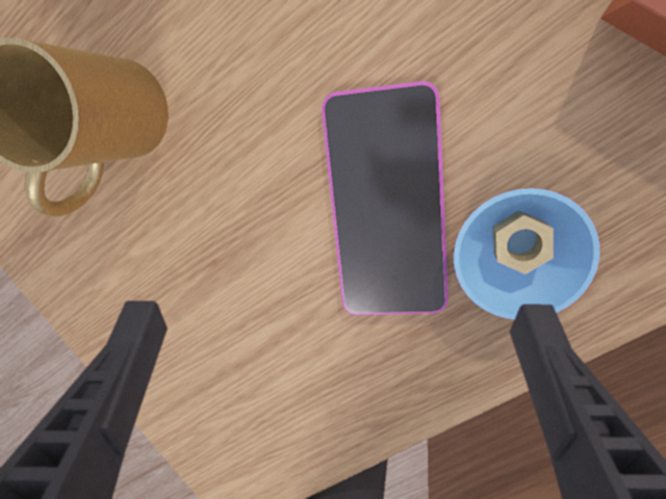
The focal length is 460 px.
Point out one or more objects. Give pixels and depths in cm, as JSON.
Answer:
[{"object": "phone", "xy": [387, 198], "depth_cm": 30.1}, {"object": "nut", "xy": [530, 256], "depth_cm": 28.7}, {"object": "mug", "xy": [102, 115], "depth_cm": 25.6}, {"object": "bowl", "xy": [542, 282], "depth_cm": 29.7}]

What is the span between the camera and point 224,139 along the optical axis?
31.9cm

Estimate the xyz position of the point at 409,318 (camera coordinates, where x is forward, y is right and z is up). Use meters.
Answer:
(0.331, 0.055, -0.050)

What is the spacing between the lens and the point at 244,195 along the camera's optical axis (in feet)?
1.077

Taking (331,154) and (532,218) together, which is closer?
(532,218)

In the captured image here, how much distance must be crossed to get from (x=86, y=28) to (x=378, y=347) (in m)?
0.303

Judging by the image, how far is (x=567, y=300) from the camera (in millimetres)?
278

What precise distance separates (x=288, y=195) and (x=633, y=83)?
21.9cm

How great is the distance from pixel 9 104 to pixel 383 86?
22.2 centimetres

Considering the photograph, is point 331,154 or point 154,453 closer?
point 331,154

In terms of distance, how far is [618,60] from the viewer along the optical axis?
0.264m

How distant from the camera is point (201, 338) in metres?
0.368

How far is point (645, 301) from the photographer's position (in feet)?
0.976

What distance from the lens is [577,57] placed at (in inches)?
10.51

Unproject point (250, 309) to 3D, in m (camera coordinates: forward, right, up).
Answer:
(0.353, -0.063, -0.046)

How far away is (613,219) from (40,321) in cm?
158.6

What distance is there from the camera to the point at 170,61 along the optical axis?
0.311m

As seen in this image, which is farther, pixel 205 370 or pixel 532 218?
pixel 205 370
